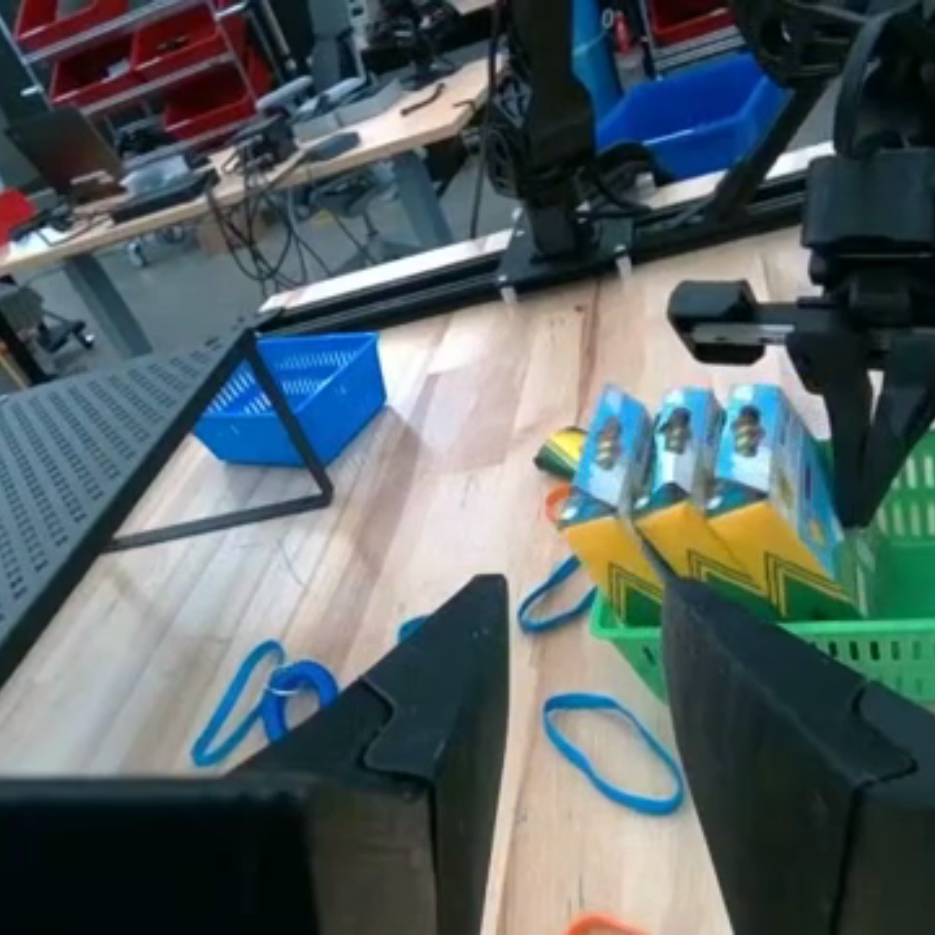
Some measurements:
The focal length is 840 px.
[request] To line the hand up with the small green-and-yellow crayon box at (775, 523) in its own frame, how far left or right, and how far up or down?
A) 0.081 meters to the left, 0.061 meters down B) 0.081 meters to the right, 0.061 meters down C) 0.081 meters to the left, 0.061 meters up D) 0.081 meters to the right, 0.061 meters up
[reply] B) 0.081 meters to the right, 0.061 meters down
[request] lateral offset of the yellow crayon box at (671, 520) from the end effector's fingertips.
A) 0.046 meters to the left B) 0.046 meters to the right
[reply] B) 0.046 meters to the right
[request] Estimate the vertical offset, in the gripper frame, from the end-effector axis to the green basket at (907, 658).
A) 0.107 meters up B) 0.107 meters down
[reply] B) 0.107 meters down
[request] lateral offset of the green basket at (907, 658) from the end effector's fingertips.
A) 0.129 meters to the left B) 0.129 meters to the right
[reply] B) 0.129 meters to the right
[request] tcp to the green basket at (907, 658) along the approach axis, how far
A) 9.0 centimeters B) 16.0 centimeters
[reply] B) 16.0 centimeters
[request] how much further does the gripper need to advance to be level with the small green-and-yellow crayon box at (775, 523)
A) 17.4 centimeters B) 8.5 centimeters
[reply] A) 17.4 centimeters
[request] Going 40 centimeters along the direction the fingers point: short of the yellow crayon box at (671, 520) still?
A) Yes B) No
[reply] B) No
